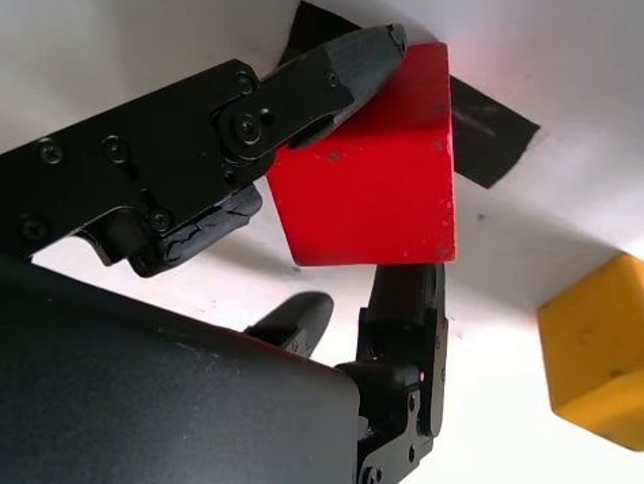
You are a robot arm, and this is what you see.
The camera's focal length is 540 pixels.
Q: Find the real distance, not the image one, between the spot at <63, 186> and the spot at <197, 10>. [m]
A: Best guess: 0.113 metres.
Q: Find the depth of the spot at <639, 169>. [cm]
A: The depth is 17.6 centimetres.
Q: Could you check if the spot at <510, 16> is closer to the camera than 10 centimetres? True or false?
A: False.
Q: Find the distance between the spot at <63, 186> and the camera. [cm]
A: Approximately 7.5 centimetres.
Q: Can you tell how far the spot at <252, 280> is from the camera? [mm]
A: I'd say 246 millimetres.
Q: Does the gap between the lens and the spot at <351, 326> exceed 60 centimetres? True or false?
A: False.
